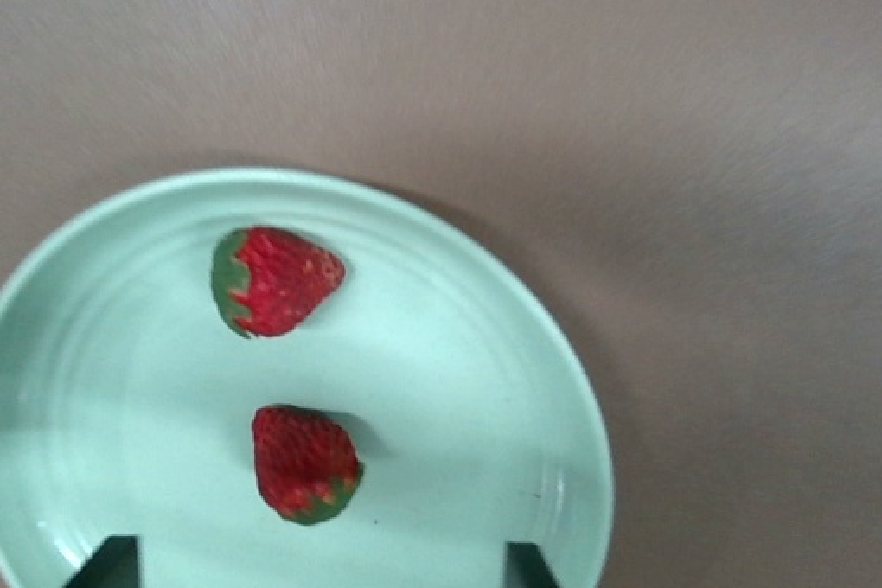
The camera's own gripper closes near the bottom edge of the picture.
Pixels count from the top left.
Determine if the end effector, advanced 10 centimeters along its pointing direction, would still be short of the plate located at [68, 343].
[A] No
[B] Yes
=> [A]
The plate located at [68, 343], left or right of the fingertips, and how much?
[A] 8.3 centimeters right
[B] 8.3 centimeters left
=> [B]
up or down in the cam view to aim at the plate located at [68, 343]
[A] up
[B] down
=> [A]
